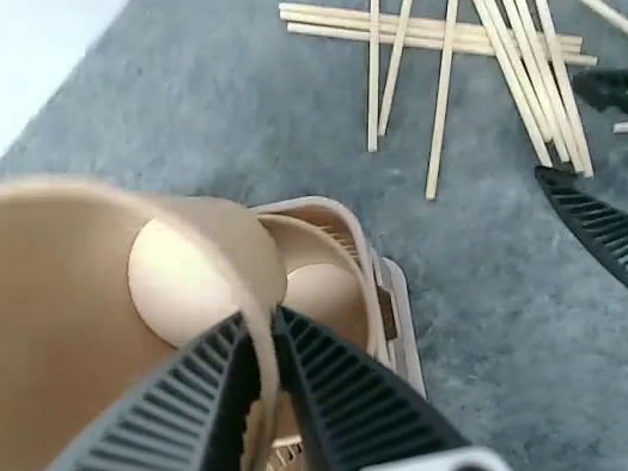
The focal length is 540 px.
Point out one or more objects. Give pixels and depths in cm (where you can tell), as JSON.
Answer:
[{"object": "basket", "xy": [392, 313]}, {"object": "paper cup", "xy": [53, 301], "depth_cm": 15.8}]

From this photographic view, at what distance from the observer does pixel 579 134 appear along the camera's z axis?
299 millimetres

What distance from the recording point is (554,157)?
305mm

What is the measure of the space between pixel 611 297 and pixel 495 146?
0.101 m

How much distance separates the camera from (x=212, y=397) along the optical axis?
3.77 inches

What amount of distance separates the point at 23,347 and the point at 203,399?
82 mm

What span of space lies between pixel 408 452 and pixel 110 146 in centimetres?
32.5

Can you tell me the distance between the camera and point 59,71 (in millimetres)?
377

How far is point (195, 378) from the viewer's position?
0.099 metres

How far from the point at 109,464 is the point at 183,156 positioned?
0.941ft

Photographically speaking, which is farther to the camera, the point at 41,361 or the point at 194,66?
the point at 194,66

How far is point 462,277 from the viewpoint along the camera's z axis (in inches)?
12.21

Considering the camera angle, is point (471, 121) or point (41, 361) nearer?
point (41, 361)

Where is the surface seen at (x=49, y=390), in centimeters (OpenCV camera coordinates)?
(-7.4, 4.3, 15.2)

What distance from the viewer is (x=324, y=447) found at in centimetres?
8.7

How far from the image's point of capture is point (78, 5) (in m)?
0.381

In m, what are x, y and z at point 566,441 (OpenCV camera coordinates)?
(0.132, 0.108, 0.293)
